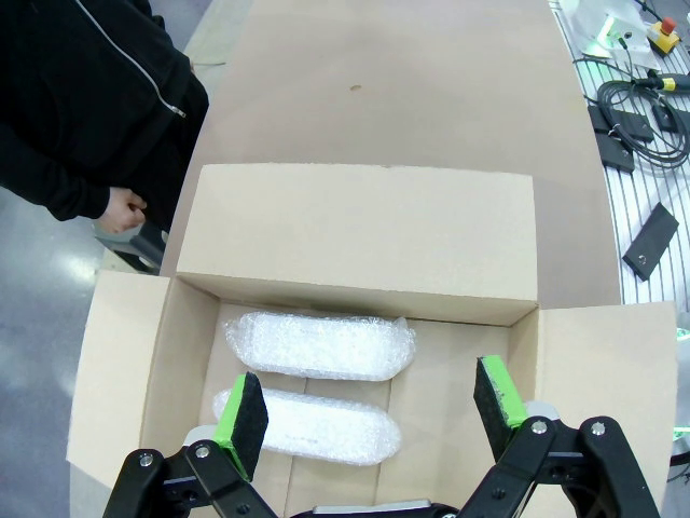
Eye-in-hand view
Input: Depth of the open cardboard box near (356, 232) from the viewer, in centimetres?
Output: 34.8
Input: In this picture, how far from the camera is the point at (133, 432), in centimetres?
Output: 32.5
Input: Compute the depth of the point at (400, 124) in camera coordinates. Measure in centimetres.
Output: 51.0
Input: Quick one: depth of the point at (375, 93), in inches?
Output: 21.0
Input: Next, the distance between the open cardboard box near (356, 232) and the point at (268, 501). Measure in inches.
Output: 12.3
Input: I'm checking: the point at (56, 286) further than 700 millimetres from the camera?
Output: Yes.
